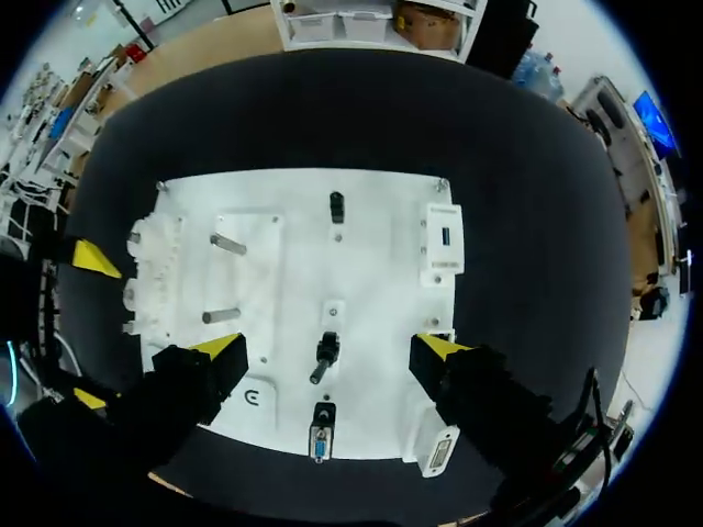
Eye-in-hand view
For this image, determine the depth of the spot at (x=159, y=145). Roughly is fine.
~22 centimeters
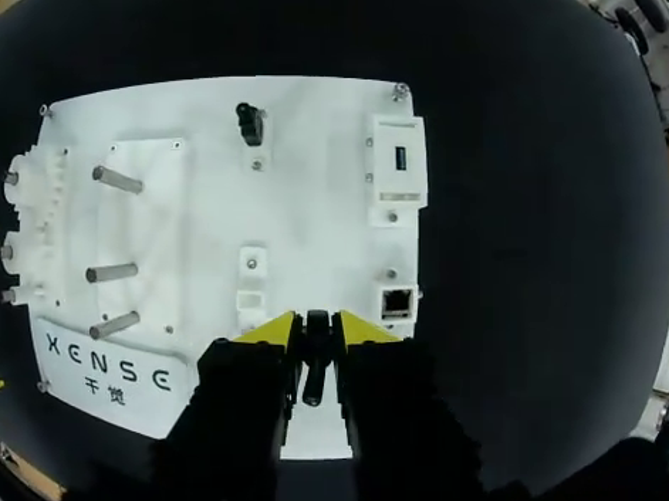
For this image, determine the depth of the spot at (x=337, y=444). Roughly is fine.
~17 centimeters
